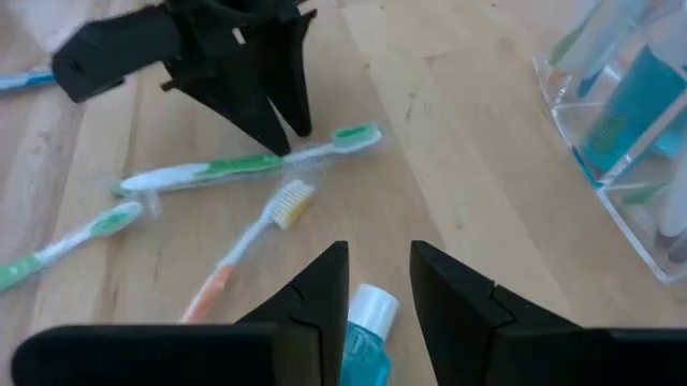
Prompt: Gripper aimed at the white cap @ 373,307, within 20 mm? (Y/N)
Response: N

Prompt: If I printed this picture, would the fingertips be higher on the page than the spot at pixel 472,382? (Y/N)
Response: Y.

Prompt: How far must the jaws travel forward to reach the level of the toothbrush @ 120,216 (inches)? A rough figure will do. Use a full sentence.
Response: Along where the gripper points, the separation between its tips and the toothbrush @ 120,216 is 4 in.

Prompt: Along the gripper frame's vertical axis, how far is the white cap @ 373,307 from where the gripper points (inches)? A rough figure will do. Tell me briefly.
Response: You'd move 2 in down.

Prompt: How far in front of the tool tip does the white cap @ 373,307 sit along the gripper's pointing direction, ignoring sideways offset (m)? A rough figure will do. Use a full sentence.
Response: Projected onto the approach axis, the distance from the fingertips to the white cap @ 373,307 comes to 0.04 m.

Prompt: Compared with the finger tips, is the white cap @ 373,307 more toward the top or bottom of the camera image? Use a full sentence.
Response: The white cap @ 373,307 is nearer the bottom of the camera image than the finger tips.

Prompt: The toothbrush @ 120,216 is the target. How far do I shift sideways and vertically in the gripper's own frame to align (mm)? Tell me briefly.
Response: Move 147 mm left and 30 mm down.

